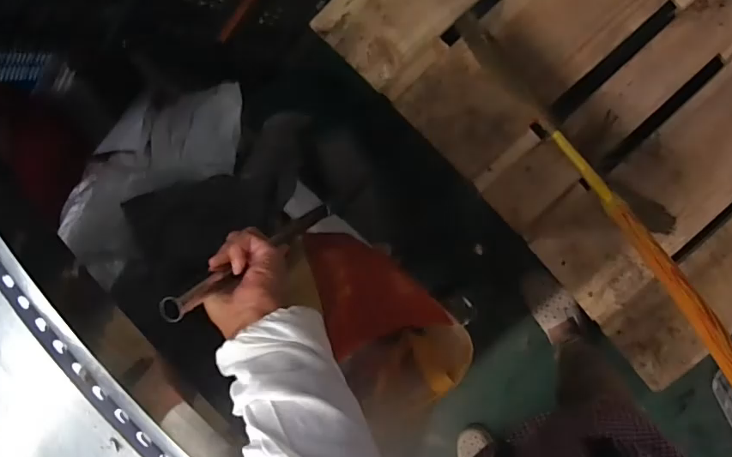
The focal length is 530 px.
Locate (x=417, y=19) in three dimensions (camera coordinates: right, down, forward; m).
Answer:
(0.082, -0.360, 0.853)

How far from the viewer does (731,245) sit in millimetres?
778

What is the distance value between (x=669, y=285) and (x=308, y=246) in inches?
18.62

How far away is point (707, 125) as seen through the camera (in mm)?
745

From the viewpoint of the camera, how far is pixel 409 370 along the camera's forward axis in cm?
62.2

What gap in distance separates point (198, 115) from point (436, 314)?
515mm

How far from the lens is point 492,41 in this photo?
2.405 feet

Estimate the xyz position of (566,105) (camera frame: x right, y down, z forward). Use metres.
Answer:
(0.325, -0.211, 0.815)

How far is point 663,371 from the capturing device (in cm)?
85.4

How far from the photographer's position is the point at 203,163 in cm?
79.0

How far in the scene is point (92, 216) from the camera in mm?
719

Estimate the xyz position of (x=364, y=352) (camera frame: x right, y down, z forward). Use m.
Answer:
(-0.003, 0.166, 0.696)

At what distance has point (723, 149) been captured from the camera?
744 mm

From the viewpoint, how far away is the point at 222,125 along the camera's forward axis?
0.806 m

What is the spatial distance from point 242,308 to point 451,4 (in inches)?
26.59

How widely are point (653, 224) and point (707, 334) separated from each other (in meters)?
0.490
